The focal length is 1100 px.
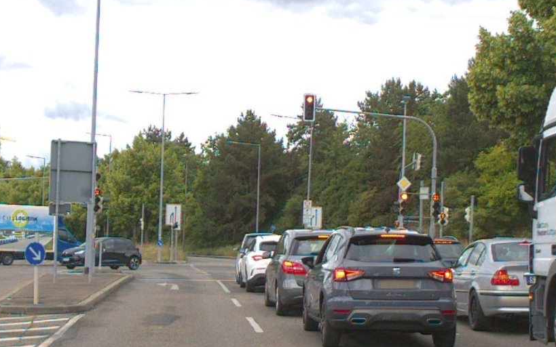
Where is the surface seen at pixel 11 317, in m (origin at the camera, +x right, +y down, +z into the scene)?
(-4.64, 2.40, 18.84)

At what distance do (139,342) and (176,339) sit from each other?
0.67 meters

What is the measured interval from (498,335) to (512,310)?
445 millimetres

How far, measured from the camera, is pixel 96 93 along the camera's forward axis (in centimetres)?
3752

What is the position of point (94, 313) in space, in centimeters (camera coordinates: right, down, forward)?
(-335, 244, 1979)

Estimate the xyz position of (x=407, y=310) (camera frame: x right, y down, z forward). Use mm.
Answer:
(1606, 1628, 13659)

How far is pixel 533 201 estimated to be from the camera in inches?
530

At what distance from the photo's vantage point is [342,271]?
45.7 ft

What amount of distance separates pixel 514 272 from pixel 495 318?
92cm

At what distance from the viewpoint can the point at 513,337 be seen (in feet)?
53.9

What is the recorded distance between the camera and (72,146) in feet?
97.2

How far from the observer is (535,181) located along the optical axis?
536 inches

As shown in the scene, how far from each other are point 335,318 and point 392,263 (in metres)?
0.98

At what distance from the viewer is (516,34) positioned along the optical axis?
30.2m

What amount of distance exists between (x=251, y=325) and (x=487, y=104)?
14763 millimetres

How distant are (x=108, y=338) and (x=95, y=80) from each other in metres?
23.3

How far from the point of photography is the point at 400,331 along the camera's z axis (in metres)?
14.5

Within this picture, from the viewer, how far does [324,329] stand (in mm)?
13865
